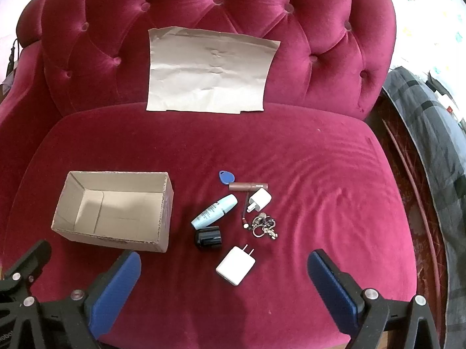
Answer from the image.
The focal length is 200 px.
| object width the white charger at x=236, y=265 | 5.4cm |
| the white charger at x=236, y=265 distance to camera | 30.1cm |
